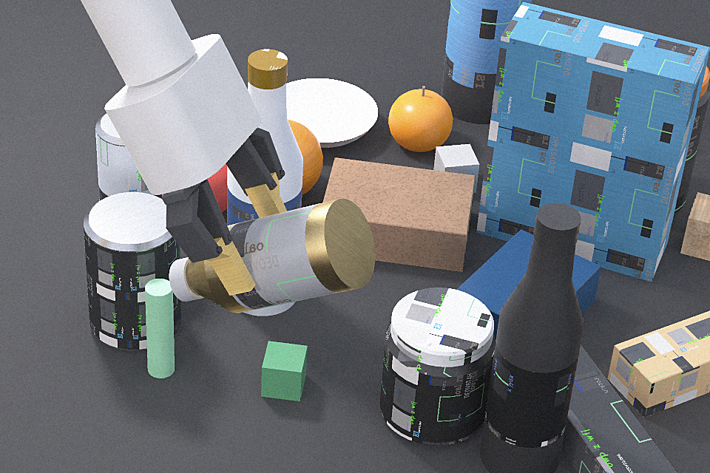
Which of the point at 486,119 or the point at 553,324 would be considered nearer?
the point at 553,324

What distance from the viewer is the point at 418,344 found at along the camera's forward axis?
1197mm

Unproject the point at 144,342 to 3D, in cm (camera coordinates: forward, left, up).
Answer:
(130.9, 16.8, -8.5)

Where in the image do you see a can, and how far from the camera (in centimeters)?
[126, 265], 125.8 centimeters

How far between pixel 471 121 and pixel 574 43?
27.8cm

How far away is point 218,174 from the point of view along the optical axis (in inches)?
56.11

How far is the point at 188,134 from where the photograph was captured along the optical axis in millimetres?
1020

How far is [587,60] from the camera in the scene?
1.317 m

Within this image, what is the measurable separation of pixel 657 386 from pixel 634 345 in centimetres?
4.2

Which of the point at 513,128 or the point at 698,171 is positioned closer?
the point at 513,128

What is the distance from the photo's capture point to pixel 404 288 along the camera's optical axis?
54.99 inches

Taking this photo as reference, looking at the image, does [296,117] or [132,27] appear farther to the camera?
[296,117]

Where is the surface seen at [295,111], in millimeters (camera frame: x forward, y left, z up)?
(1588, 58, 121)

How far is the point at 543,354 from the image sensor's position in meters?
1.143

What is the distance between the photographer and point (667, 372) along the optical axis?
127.5cm

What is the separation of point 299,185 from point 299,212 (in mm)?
229

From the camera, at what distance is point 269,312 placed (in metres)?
1.358

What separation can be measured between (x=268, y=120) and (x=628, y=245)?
0.350 m
